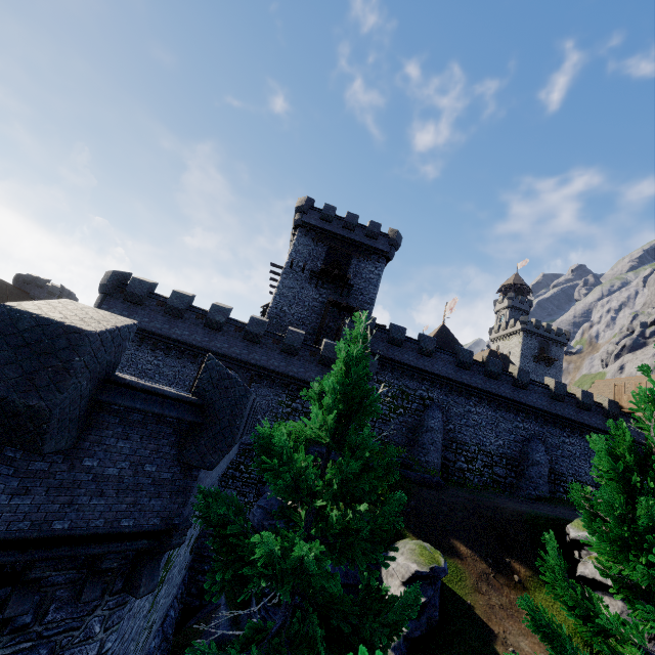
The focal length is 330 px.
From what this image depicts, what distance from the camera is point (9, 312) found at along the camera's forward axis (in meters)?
4.68

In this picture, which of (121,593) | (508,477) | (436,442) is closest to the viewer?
(121,593)

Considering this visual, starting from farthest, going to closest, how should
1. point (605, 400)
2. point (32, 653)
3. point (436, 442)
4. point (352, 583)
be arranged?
point (605, 400)
point (436, 442)
point (352, 583)
point (32, 653)

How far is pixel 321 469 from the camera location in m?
7.02

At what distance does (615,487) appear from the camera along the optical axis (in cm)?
587

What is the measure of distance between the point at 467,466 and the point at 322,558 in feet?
93.1

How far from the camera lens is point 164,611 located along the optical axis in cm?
1488

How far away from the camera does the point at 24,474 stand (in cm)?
486

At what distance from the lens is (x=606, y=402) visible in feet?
106

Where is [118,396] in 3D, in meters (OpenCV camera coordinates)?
(-3.63, 1.20, 5.69)

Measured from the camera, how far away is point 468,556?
637 inches

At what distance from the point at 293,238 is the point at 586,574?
33845 millimetres

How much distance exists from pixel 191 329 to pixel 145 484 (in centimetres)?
1951

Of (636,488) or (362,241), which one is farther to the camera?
(362,241)

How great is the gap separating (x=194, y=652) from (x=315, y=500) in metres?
2.72

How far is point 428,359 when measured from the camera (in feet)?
99.5

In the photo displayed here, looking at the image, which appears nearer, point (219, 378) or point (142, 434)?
point (142, 434)

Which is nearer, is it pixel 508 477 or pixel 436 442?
pixel 436 442

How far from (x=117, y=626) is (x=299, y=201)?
33710mm

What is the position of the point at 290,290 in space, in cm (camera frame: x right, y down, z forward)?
(-365, -365, 3198)

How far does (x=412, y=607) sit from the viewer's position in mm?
5535

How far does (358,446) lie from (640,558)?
15.5ft

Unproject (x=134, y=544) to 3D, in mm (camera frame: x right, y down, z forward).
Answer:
(-3700, 4171, 6281)
